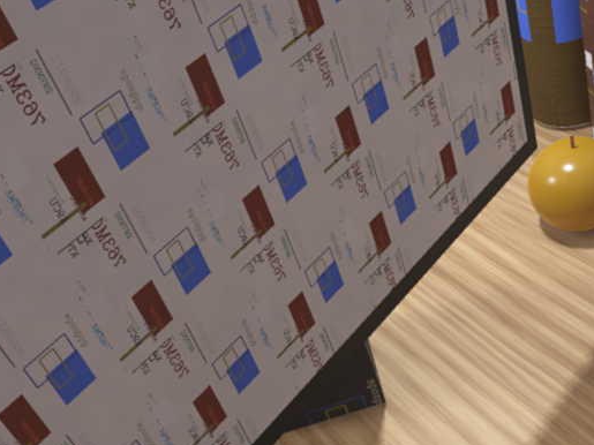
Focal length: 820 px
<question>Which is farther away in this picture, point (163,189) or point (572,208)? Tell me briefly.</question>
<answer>Looks like point (572,208).</answer>
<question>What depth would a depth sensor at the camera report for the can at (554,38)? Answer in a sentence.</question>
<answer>It's roughly 61.0 cm from the lens.</answer>
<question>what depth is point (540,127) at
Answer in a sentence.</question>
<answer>It's 67.4 cm away.</answer>
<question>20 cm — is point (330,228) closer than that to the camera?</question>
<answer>Nope.</answer>
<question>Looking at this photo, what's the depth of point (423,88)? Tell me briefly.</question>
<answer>About 34.7 cm from the camera.</answer>
